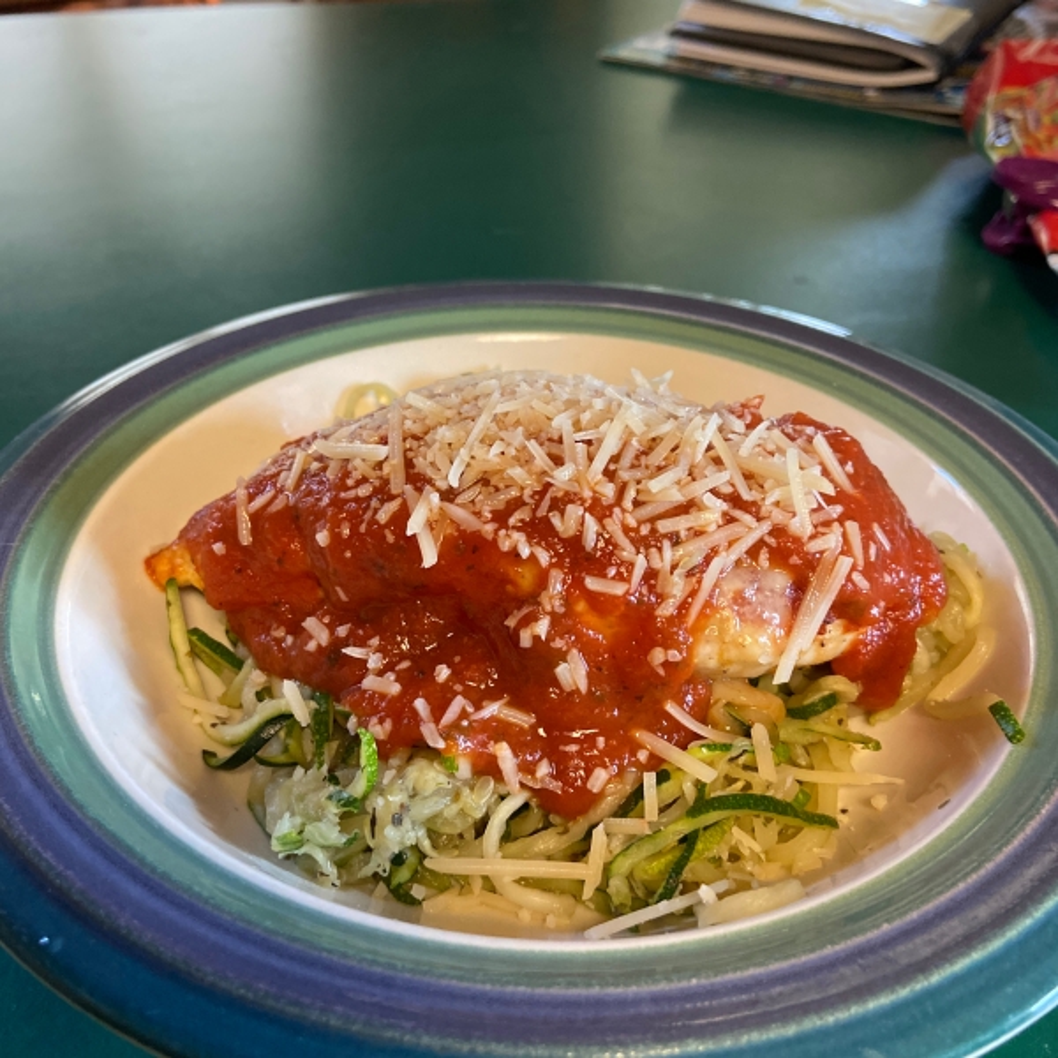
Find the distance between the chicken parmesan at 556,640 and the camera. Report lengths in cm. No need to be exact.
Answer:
27 centimetres
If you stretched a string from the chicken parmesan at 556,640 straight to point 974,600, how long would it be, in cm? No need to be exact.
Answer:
9 centimetres
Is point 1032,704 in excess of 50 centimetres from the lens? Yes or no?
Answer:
no
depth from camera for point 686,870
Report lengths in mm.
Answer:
270 millimetres
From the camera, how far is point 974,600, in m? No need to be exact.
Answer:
0.30 metres
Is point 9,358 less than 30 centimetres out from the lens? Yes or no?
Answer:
no
